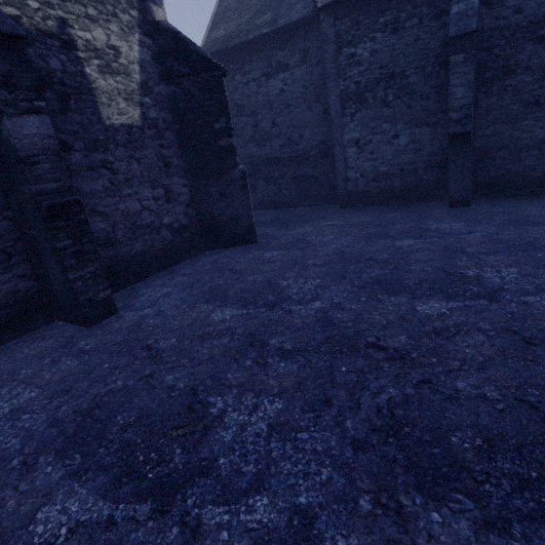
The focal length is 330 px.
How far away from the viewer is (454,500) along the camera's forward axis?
2.29m

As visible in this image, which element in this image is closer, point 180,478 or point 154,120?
point 180,478

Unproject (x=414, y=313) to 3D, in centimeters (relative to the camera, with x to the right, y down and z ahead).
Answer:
(203, 58, 467)

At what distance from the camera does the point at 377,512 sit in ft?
7.58

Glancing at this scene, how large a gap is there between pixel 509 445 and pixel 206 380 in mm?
3038

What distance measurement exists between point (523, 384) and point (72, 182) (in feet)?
26.6

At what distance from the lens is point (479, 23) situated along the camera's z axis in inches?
357

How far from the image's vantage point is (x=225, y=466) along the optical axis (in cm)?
288

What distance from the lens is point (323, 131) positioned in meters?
13.3

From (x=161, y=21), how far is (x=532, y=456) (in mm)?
10589

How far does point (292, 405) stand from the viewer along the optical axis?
134 inches

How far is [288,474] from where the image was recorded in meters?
2.70

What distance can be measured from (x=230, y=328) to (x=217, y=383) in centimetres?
129

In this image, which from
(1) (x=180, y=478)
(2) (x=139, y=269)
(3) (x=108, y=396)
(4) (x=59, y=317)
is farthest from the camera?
(2) (x=139, y=269)

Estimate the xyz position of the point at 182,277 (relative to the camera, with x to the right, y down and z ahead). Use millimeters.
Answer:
(-2187, 110, 8074)

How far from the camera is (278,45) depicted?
1286 cm

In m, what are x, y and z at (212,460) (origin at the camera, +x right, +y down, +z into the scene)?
(-0.52, 1.64, 2.96)

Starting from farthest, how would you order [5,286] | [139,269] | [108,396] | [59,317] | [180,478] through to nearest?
[139,269], [59,317], [5,286], [108,396], [180,478]

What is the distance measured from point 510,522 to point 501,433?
0.74 metres

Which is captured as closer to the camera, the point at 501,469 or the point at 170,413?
the point at 501,469

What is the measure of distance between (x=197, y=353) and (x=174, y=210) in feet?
18.1

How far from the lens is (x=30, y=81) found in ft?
17.1

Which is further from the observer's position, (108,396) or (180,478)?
(108,396)
